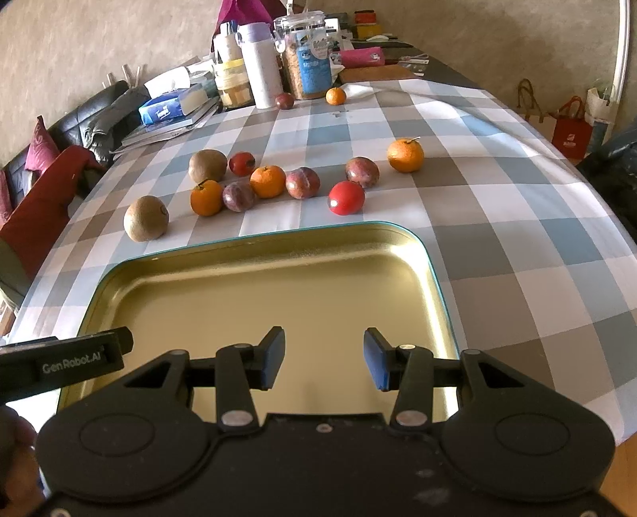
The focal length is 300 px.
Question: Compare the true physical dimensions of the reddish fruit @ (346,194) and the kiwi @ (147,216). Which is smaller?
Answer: the reddish fruit

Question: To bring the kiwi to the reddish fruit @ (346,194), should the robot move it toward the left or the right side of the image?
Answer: right

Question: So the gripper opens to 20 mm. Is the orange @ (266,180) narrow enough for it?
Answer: no

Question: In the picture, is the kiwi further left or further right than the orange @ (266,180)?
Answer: left

